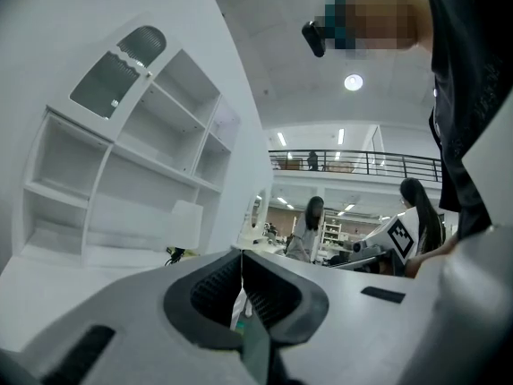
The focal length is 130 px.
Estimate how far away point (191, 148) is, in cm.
77.3
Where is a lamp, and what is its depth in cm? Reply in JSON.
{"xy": [186, 226], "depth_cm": 47.2}
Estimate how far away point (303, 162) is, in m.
4.506
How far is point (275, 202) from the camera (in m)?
5.719
